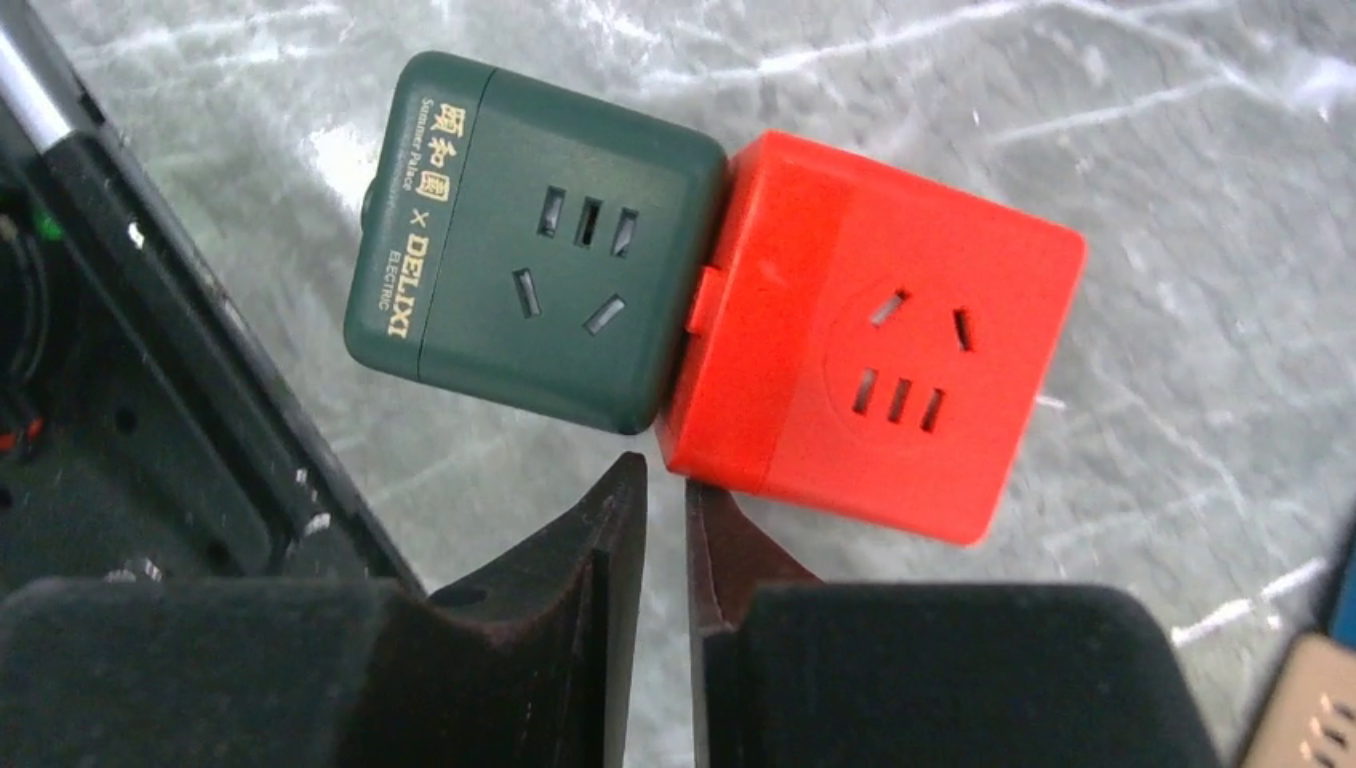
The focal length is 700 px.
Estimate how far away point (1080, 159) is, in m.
0.17
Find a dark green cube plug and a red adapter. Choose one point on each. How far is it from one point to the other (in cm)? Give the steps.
Dark green cube plug: pixel (544, 199), depth: about 11.3 cm
Red adapter: pixel (883, 300), depth: about 11.4 cm
Offset across the image: about 5.8 cm
Depth offset = 11.4 - 11.3 = 0.1 cm
Straight-line distance = sqrt(offset across the image^2 + depth offset^2) = sqrt(5.8^2 + 0.1^2) = 5.8 cm
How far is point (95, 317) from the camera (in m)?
0.17
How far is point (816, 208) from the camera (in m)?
0.11
